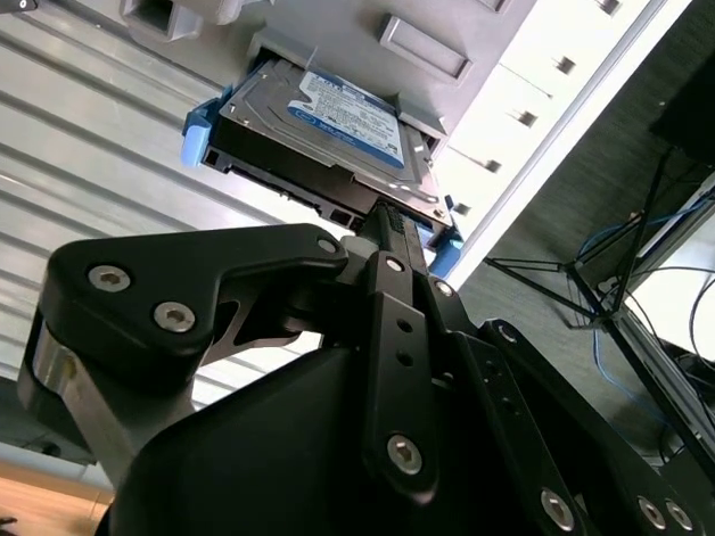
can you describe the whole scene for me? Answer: a black gripper with visible bolts reaches toward a hard drive in a carrier with blue ends, next to grey and white panels. a ribbed silvery surface is on the left. on the right there's a dark floor with a black metal frame and some blue and black cables.
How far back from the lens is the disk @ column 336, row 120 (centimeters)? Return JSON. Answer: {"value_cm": 21.4}
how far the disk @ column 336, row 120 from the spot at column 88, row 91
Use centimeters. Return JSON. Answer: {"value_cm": 20.3}
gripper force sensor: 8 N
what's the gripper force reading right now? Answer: the gripper force sensor reads 8 N.
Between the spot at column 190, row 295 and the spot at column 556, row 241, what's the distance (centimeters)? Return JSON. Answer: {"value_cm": 140.0}
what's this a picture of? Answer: a black robot gripper at a hard drive that sits in a carrier with blue ends.
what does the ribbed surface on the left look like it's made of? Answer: metal, by the look of it
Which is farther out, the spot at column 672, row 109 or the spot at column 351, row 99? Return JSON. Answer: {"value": "spot at column 672, row 109"}
